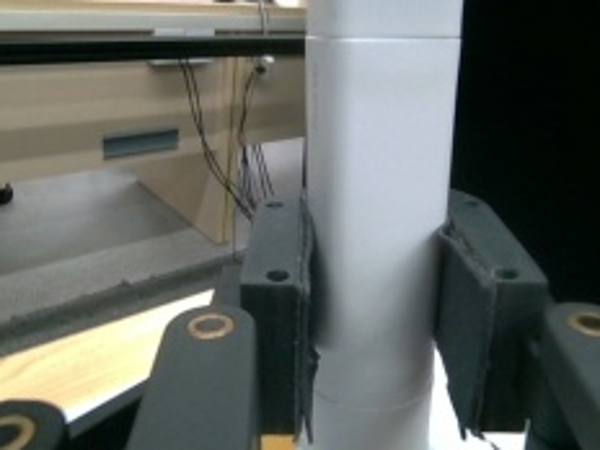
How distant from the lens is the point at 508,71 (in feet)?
3.69

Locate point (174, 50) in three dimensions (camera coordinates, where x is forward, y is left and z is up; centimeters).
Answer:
(109.0, 24.5, 34.2)

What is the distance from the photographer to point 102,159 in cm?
142.6

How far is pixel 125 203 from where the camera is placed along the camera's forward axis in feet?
6.51

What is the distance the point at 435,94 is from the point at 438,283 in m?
0.03

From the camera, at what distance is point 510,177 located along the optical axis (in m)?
1.17

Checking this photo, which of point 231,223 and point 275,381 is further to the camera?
point 231,223

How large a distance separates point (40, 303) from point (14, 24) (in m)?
0.69

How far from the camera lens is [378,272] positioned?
9.1cm

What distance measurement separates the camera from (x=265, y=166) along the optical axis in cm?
194.7

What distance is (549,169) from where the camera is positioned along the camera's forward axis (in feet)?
3.58

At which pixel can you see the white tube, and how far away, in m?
(381, 218), 0.088 m

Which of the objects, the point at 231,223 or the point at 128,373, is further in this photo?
the point at 231,223

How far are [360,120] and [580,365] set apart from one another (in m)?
0.04

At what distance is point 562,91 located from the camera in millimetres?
1035

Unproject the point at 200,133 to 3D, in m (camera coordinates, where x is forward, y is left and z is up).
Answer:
(1.568, 0.277, 0.257)

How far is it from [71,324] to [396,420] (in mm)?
1428

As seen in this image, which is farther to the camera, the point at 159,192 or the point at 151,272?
the point at 159,192
